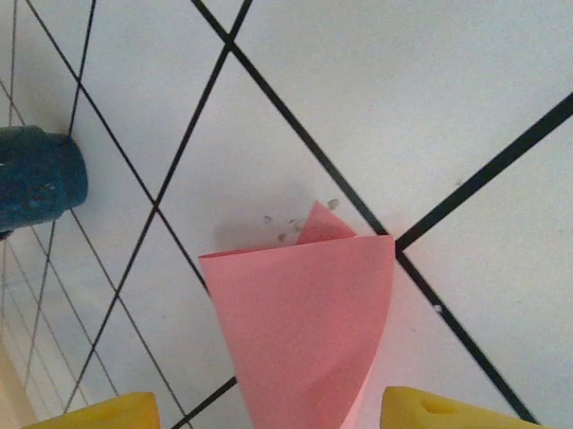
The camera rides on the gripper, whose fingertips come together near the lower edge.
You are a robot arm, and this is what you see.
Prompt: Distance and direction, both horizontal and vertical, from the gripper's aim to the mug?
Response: Left 6.0 inches, up 0.2 inches

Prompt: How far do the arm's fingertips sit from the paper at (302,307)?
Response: About 2.8 inches

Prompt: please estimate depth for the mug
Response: About 9.5 inches

